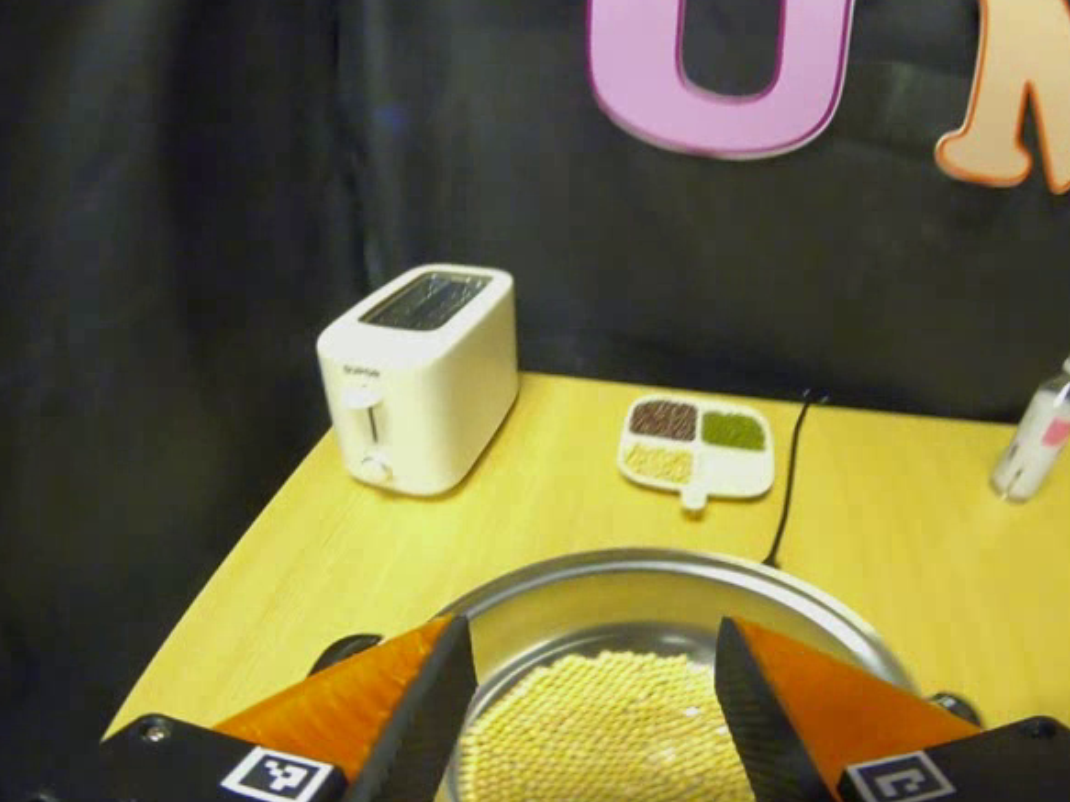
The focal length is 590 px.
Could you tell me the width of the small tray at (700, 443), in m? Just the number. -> 0.160
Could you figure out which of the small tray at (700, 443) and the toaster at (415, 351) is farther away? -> small tray
